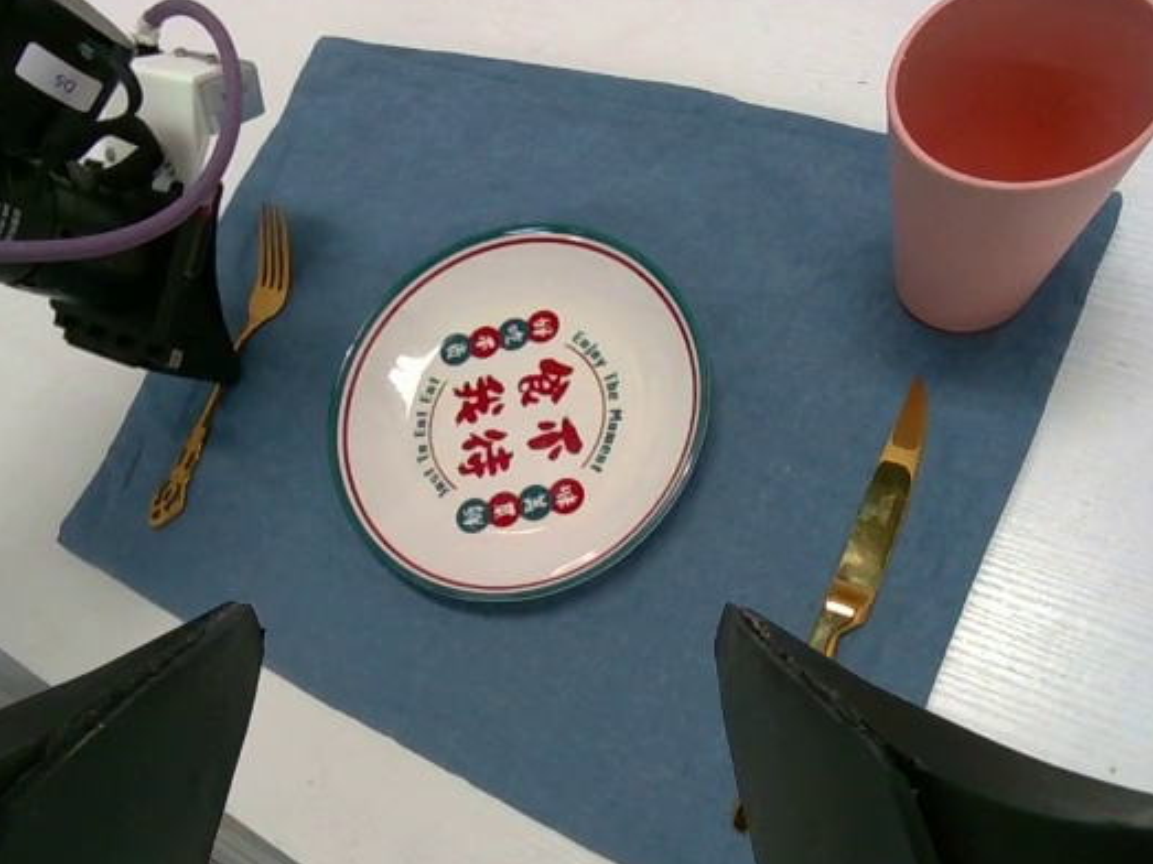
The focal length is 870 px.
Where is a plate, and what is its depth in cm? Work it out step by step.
Location: (523, 408)
Endpoints: (338, 415), (699, 415)
Apparent size = 699 - 338 = 361 px
Physical size: about 19.2 cm
Depth = focal length * physical size / apparent size = 870 * 19.2 / 361 = 46.3 cm
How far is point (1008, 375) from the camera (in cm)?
37.8
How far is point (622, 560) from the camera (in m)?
0.413
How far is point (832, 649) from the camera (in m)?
0.372
